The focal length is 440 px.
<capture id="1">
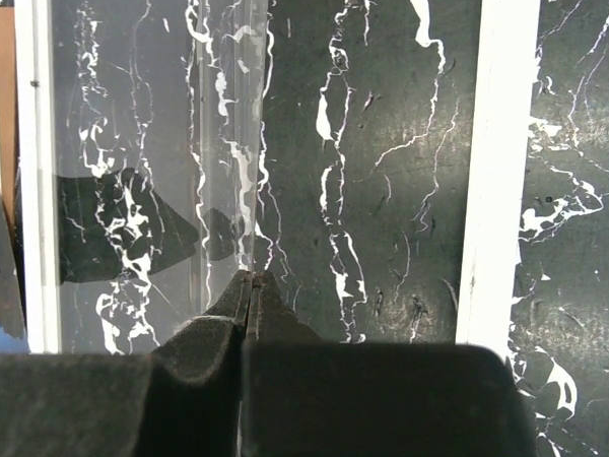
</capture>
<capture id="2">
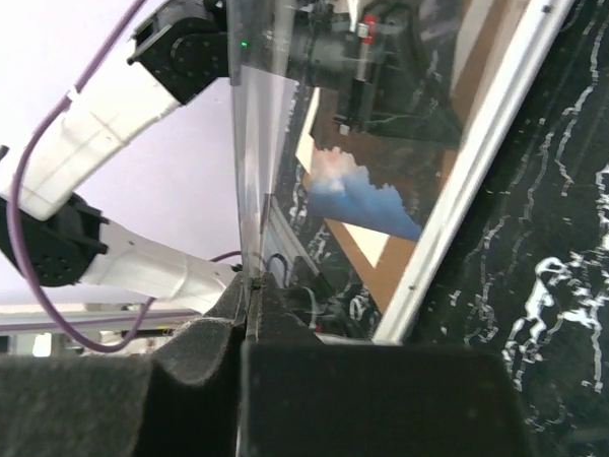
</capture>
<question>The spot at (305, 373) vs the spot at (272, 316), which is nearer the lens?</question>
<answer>The spot at (305, 373) is closer.</answer>
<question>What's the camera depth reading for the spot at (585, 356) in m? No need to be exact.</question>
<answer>Around 0.30 metres.</answer>
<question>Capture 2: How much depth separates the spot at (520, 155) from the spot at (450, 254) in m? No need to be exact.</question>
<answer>The spot at (450, 254) sits 0.06 metres further back.</answer>
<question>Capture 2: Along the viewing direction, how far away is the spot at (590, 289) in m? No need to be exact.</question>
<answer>The depth is 0.30 metres.</answer>
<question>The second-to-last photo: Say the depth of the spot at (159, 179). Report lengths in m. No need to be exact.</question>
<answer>Depth: 0.31 metres.</answer>
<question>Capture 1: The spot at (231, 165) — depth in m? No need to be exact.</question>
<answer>Approximately 0.29 metres.</answer>
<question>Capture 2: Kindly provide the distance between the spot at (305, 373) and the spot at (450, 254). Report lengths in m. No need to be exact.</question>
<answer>About 0.41 metres, straight-line.</answer>
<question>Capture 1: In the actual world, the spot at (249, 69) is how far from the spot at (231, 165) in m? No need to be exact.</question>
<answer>approx 0.06 metres</answer>
